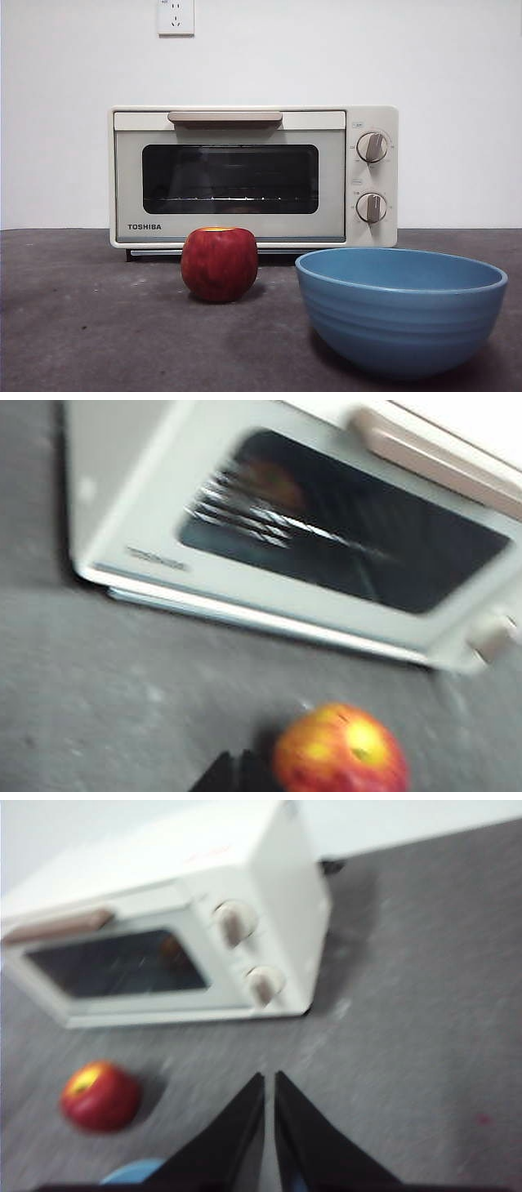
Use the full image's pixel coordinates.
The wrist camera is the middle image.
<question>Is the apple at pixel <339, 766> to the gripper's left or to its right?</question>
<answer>Right</answer>
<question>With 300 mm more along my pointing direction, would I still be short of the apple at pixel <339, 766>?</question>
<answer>Nope</answer>
